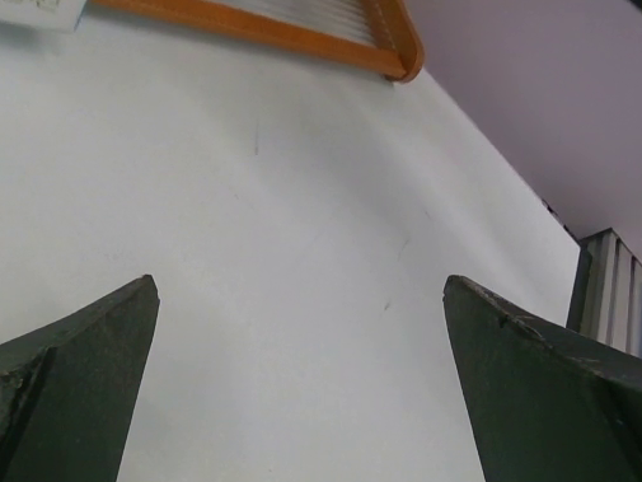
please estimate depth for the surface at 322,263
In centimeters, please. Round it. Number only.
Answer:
32
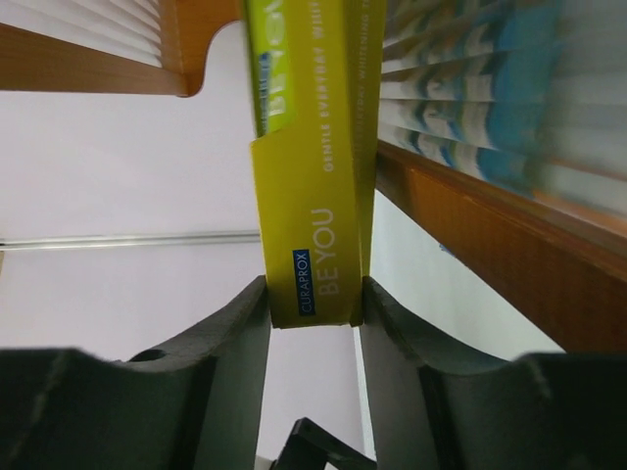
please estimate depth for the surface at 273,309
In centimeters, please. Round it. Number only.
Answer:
13
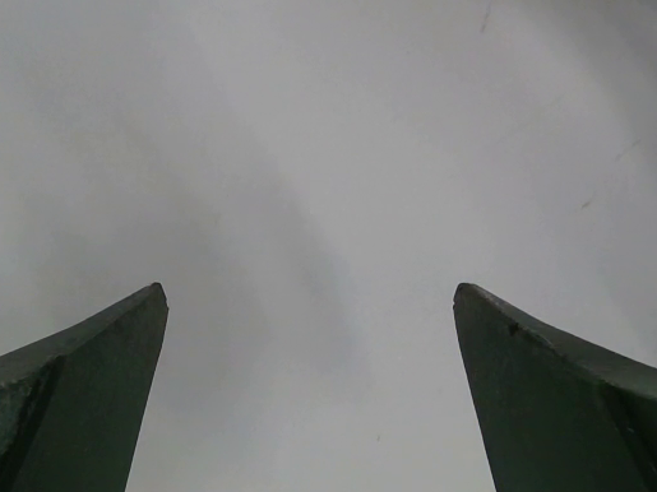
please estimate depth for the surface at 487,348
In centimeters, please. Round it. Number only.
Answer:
12
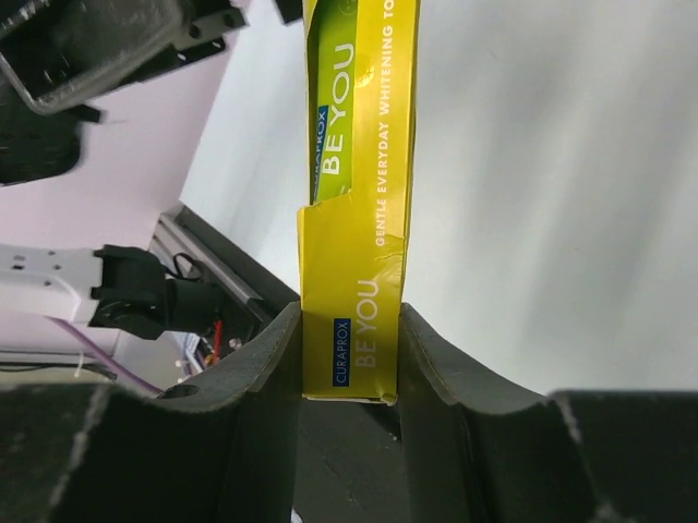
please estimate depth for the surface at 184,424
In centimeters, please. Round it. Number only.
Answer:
4
